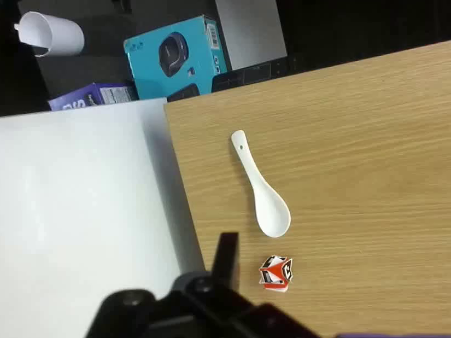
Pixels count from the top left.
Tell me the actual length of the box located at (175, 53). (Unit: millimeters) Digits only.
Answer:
171
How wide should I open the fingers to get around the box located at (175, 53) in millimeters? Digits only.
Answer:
112
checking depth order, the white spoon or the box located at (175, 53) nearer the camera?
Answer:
white spoon
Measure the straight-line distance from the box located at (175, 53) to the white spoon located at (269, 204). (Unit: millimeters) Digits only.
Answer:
358
